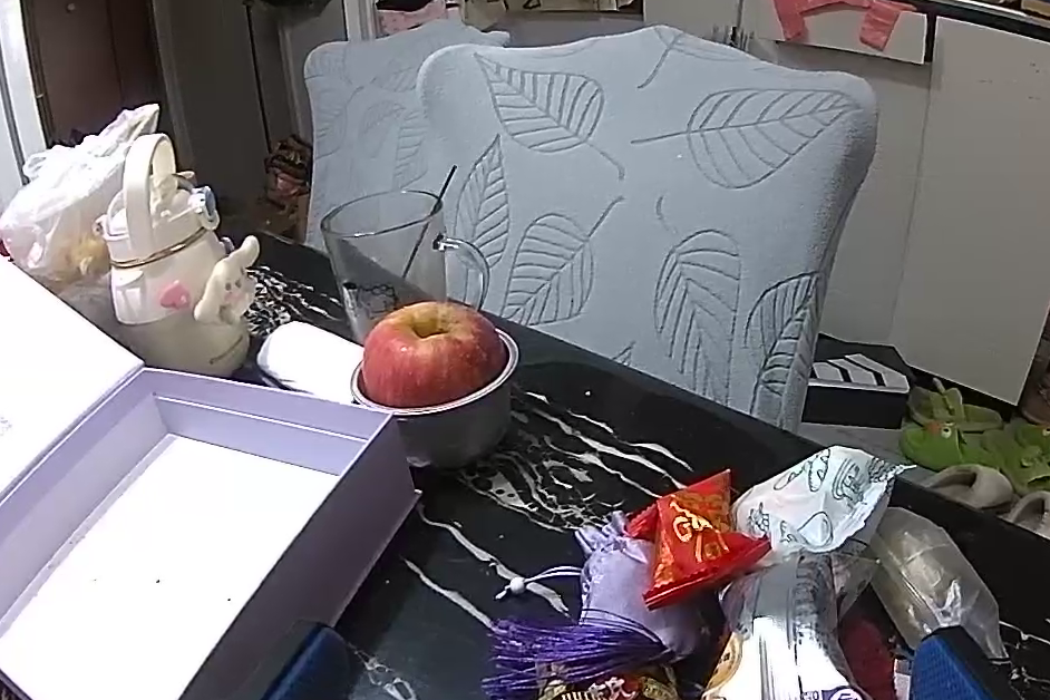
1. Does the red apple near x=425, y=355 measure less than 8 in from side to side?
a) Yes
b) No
a
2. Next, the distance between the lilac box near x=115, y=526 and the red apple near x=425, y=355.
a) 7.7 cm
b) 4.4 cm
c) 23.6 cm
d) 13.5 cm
c
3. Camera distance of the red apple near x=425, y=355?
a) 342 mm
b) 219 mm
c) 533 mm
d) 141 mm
a
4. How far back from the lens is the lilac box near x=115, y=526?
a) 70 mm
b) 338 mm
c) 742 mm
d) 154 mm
b
